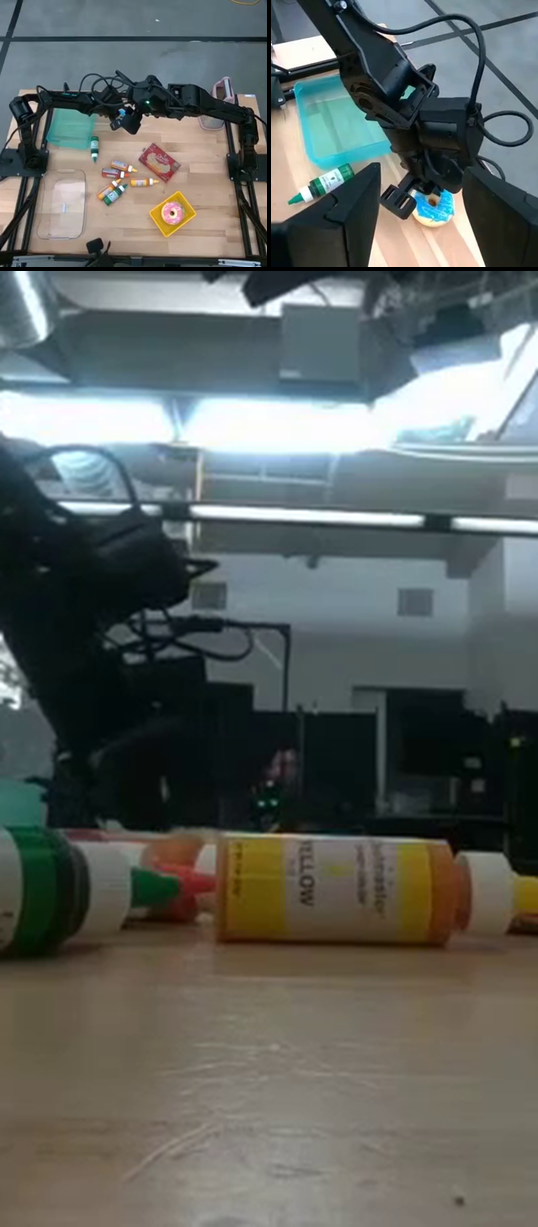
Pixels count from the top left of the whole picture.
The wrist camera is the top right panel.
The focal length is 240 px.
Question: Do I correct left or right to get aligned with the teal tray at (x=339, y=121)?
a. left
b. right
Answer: a.

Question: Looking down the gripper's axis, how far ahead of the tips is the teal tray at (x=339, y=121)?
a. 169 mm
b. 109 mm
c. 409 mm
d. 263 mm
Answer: c.

